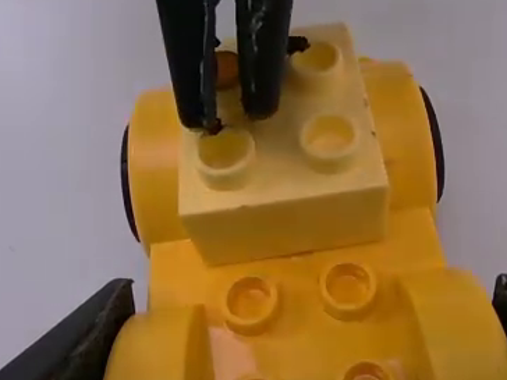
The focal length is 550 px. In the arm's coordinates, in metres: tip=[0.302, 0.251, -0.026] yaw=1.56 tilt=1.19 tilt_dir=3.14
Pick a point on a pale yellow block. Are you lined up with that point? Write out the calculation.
Pale yellow block: at (286, 222)
Where the gripper would land if lowered straight down: (319, 309)
Offset right in the image ≈ -0.005 m
Offset up in the image ≈ 0.007 m
Image right, in the arm's axes = (cos(yaw), sin(yaw)) = (cos(1.56), sin(1.56)) = (0.011, 1.000)
Image up, in the arm's axes = (-sin(yaw), cos(yaw)) = (-1.000, 0.011)
Move = offset right × image right + offset up × image up = -0.005 × (0.011, 1.000) + 0.007 × (-1.000, 0.011) = (-0.007, -0.005) m
Goal = tip + move = (0.302, 0.251) + (-0.007, -0.005) = (0.295, 0.246) m
Length of the move = √((-0.007)² + (-0.005)²) = 0.009 m
Lined up (within 0.02 m)? 0.009 < 0.02, so yes
